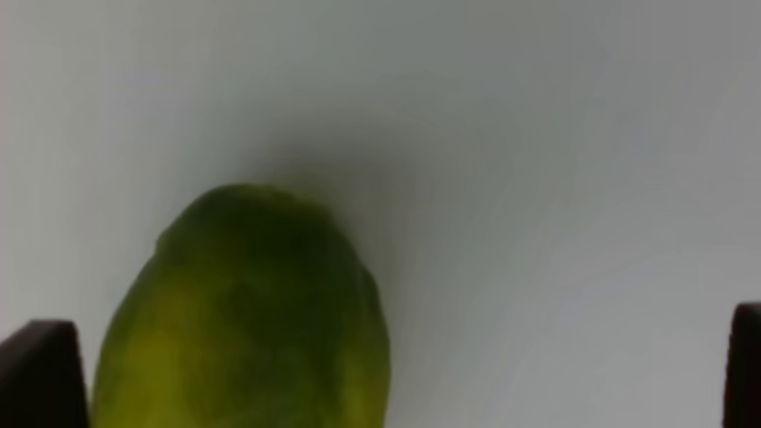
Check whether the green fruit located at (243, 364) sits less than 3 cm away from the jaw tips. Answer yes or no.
No.
